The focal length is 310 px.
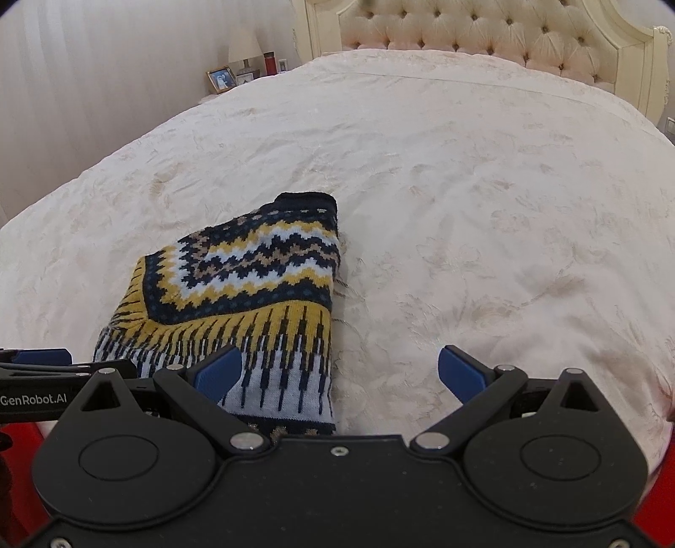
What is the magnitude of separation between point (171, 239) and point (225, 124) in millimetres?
461

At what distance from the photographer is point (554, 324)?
239mm

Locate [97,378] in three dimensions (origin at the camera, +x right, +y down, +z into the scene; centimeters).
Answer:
(-7.5, 3.0, 6.9)

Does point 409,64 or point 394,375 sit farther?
point 409,64

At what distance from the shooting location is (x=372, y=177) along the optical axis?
42.5cm

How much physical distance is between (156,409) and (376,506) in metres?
0.072

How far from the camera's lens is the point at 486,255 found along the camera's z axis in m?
0.307

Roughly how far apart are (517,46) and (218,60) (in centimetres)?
153.6

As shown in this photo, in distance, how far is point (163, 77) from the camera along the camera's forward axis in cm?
116.9

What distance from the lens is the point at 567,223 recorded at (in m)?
0.329

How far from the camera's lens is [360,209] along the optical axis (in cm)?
36.3

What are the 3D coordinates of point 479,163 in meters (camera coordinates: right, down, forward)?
(0.219, -0.189, 0.450)

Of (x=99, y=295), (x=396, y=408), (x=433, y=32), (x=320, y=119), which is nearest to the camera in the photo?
(x=396, y=408)

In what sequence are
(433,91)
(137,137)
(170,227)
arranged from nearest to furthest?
(170,227)
(433,91)
(137,137)

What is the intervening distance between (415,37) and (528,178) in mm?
1037

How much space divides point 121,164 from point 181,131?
189 millimetres

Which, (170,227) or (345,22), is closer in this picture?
(170,227)

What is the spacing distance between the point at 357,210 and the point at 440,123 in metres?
0.377

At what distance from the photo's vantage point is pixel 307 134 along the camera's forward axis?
0.570 meters

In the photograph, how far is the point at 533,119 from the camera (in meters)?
0.580

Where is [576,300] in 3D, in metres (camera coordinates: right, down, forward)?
(0.226, 0.020, 0.245)

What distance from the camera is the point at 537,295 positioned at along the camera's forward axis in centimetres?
26.3
